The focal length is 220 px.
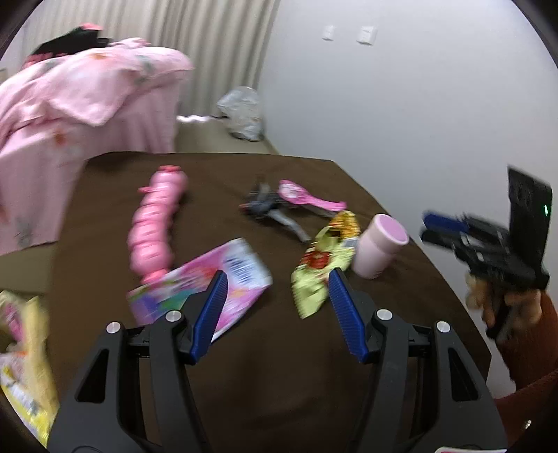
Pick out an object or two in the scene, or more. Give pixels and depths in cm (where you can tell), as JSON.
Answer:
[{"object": "yellow-green wrapper", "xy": [321, 261], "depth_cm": 22.0}, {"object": "pink-purple snack wrapper", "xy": [206, 282]}, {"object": "pink segmented toy", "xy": [157, 220], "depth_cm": 18.1}, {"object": "yellow trash bag", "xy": [24, 366]}, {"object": "dark hair clip", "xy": [272, 209], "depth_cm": 25.3}, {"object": "pink hairbrush", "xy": [310, 200], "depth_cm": 30.0}]

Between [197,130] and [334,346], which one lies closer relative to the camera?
[334,346]

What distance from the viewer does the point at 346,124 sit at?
0.839 metres

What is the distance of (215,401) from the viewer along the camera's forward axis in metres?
0.106

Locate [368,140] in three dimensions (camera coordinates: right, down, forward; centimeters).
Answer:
(35.8, -31.9, 74.0)

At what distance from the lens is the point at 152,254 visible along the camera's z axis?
155 millimetres

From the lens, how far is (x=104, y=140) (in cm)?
25.0

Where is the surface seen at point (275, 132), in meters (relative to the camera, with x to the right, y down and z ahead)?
(-0.005, -0.664, 1.487)

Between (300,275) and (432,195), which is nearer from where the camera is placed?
(300,275)

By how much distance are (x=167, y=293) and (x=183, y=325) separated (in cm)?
8.2

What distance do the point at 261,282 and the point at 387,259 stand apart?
15.1 cm

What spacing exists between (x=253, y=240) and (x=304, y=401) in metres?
0.170

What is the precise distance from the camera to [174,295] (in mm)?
142

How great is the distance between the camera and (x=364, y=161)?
0.775 m

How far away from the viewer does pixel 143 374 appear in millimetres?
101

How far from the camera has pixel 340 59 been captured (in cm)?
75.9

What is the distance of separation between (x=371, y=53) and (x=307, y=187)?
2.424 feet

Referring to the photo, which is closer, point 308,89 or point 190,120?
point 308,89
